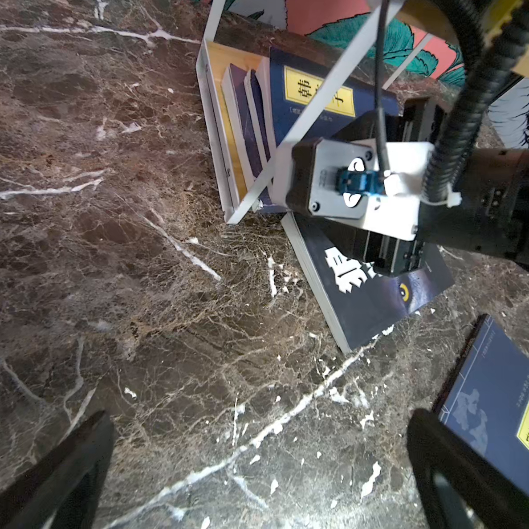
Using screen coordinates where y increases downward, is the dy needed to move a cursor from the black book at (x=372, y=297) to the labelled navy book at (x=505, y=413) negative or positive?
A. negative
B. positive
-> B.
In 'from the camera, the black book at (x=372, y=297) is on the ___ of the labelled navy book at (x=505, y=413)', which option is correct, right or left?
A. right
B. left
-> B.
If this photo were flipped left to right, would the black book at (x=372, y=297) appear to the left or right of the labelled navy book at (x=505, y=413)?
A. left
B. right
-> B.
